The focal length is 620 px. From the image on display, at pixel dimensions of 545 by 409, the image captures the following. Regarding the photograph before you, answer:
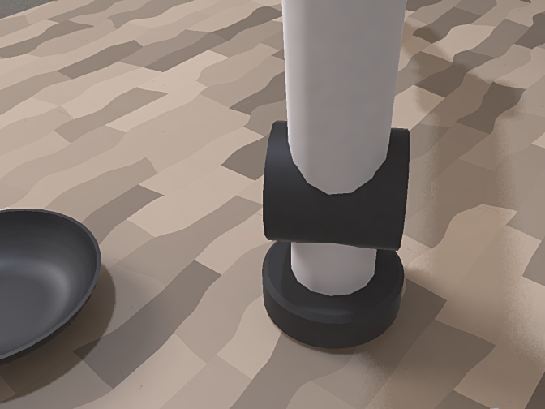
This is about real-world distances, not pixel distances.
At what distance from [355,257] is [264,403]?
0.374 feet

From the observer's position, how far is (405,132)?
0.392 metres

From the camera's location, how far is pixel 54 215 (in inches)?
20.33

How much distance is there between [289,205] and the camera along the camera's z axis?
0.385 metres

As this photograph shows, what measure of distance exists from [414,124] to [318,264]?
0.312m

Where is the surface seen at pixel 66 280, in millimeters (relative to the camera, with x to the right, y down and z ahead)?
(-162, 60, 498)

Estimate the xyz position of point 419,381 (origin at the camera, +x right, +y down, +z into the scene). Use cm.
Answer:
(10.1, 12.1, 42.2)

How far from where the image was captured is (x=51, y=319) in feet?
1.546

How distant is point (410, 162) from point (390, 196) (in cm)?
26.3

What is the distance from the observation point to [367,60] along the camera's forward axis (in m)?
0.304

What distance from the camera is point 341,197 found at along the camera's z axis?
0.377 meters

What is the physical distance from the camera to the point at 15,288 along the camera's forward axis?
49.7cm

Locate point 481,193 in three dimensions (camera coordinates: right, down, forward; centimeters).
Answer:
(19.8, -1.0, 58.2)

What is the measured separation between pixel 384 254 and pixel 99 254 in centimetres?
21.6

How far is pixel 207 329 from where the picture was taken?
0.464 m

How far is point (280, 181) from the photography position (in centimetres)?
38.2

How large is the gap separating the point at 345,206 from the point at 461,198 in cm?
23.9

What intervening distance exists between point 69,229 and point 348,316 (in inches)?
9.45
